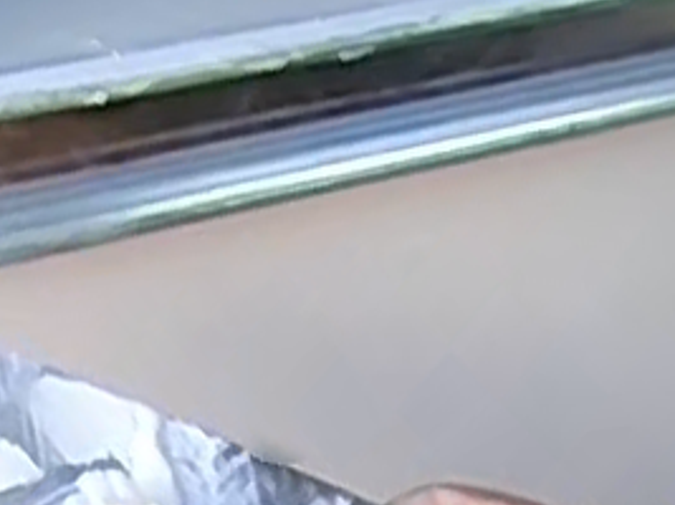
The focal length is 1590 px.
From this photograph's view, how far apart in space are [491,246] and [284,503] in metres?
0.233

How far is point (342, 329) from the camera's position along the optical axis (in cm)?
52.1

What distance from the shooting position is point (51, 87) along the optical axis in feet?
1.303

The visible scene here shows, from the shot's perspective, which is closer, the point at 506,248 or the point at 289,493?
the point at 289,493

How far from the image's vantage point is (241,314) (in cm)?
51.1

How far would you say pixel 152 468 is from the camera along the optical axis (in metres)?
0.292

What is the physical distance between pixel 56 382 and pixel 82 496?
21mm

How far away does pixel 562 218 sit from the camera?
530 mm

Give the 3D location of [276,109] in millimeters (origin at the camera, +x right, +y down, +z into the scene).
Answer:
(-17, -40, 444)

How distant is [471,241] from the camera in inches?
20.56

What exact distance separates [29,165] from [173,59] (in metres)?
0.048

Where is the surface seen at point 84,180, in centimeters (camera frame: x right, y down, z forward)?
(-6.7, -1.9, 42.7)

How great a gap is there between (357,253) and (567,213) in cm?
7.4

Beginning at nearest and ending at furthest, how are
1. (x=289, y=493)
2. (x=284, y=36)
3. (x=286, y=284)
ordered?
(x=289, y=493) → (x=284, y=36) → (x=286, y=284)

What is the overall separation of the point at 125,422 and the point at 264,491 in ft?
0.101

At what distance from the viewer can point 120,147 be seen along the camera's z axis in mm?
431

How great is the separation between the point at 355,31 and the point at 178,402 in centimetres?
15.3

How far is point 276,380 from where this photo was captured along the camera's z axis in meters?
0.522

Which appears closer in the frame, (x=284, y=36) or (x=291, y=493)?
(x=291, y=493)

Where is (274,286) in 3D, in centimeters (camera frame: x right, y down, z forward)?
(-2.0, 1.1, 51.0)

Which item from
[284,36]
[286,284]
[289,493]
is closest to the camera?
[289,493]

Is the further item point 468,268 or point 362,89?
point 468,268

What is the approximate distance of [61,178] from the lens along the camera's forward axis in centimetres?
42.5
